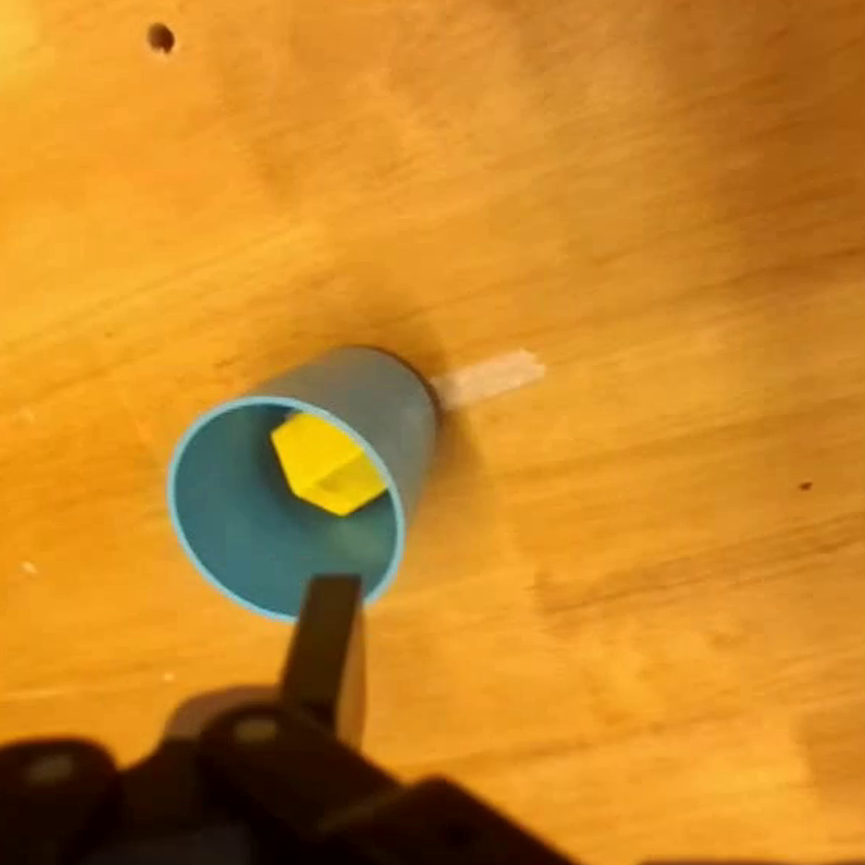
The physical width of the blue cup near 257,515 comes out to 9.5 cm.
